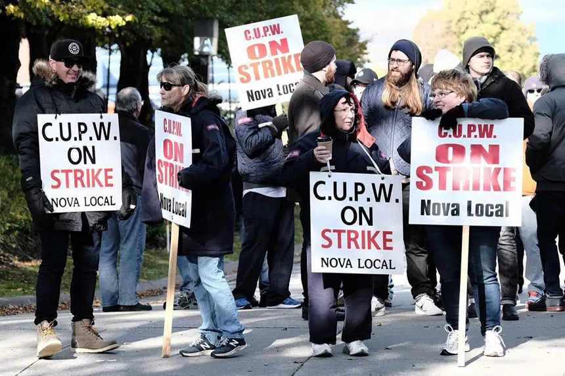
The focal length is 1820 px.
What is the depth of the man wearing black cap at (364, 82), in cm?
1877.7
